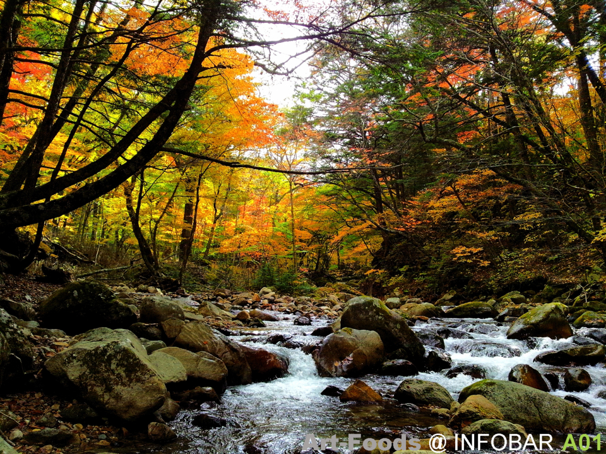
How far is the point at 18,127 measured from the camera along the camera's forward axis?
10.4 metres

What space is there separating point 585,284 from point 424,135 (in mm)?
6207

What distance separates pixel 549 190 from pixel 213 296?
35.1 feet

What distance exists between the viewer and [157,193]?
15500mm

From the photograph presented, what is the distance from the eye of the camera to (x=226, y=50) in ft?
21.1

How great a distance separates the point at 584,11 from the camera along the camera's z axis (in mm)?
8258

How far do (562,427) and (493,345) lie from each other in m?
3.21

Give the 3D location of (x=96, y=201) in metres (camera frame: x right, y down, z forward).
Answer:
(-10.09, -1.25, 16.98)

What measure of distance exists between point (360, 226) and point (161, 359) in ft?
40.6

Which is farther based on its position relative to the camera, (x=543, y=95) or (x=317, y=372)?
(x=543, y=95)

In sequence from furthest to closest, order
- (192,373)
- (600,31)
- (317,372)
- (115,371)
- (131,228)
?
(131,228), (600,31), (317,372), (192,373), (115,371)

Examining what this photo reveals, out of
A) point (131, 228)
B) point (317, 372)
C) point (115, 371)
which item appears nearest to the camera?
point (115, 371)

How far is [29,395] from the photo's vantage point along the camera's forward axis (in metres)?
3.46

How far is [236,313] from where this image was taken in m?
10.3

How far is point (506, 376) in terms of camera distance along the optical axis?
5766 mm

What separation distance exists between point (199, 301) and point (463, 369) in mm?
7594

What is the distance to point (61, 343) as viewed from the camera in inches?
175

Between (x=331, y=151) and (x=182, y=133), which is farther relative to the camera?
(x=331, y=151)

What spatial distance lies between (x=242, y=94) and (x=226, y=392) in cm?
938

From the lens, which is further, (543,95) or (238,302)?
(238,302)

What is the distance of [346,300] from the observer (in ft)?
50.1

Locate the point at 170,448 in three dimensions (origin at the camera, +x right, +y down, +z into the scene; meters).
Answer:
(-1.25, 2.10, 3.29)

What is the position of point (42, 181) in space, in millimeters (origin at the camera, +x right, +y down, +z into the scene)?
(-8758, -1518, 11672)
